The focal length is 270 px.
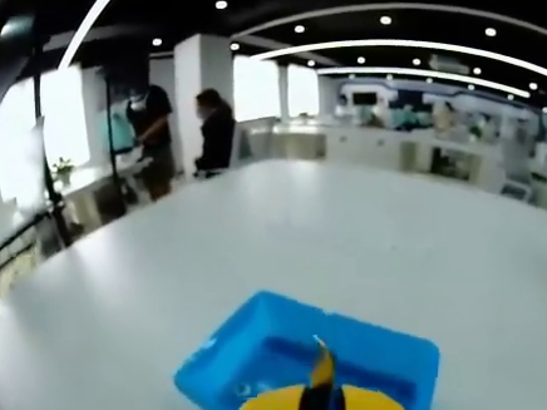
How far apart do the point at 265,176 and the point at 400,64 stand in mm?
5256

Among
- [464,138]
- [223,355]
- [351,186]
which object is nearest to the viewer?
[223,355]

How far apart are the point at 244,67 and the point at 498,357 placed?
5.234m

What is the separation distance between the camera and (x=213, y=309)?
0.295 meters

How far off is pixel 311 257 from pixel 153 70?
14.896 ft

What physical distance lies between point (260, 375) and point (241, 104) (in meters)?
4.979

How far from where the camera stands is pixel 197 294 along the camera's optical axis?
12.81 inches

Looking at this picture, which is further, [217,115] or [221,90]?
[221,90]

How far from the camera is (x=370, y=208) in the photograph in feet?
1.811

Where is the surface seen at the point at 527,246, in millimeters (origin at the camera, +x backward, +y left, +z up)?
(-346, -505, -56)

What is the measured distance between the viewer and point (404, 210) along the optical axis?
1.764 feet

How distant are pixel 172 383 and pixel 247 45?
5070 mm

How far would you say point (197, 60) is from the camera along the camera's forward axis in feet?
10.325

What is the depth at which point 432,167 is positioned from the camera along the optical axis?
392.5 cm

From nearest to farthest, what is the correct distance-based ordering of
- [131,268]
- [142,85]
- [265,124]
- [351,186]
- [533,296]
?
1. [533,296]
2. [131,268]
3. [351,186]
4. [142,85]
5. [265,124]

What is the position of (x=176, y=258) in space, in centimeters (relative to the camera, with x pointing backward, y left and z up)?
(-41.9, 16.6, -8.3)

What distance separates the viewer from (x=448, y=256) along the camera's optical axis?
349 millimetres

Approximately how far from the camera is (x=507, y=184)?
1423mm

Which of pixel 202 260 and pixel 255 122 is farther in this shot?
pixel 255 122

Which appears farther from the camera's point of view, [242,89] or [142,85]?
[242,89]

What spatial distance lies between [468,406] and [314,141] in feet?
12.493

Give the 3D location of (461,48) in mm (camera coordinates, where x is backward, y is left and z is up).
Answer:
(-2821, -2651, 2655)

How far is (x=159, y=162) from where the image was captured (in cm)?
222.3
